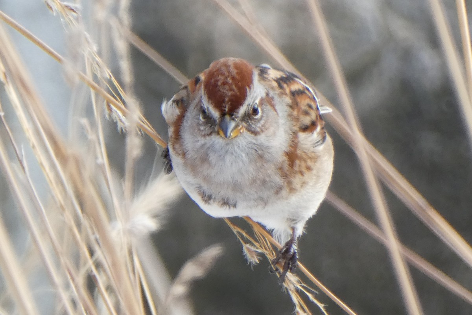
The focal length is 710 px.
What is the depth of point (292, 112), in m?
0.30
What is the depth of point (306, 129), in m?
0.30
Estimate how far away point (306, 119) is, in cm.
30.7
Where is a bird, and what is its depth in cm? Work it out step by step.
Pixel: (252, 148)
Opposite edges: (201, 73), (297, 262)
Span in pixels = √((297 - 201)² + (262 - 73)²) = 212 px
Physical span ≈ 8.5 cm
Distance = focal length · physical span / span in pixels = 710 · 8.5 / 212 = 28.5 cm
